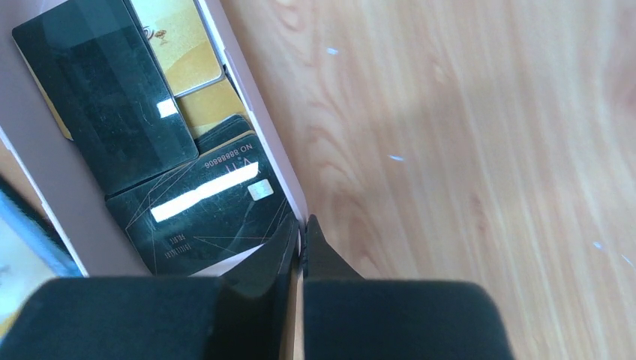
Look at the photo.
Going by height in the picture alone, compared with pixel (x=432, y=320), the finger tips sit higher.
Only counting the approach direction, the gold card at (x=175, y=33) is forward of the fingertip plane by 6.1 centimetres.
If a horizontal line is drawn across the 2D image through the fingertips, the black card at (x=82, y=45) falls above it.
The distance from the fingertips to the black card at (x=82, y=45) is 12.7 centimetres.
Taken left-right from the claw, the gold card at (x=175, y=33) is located 5.7 centimetres left.
